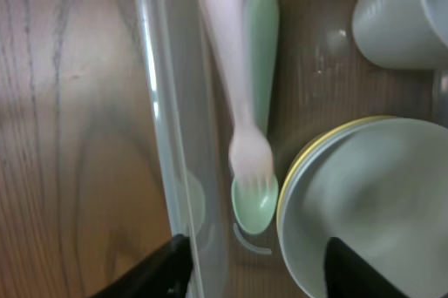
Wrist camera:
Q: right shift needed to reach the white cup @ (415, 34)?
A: yes
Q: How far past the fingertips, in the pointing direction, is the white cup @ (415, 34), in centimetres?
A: About 5.9 cm.
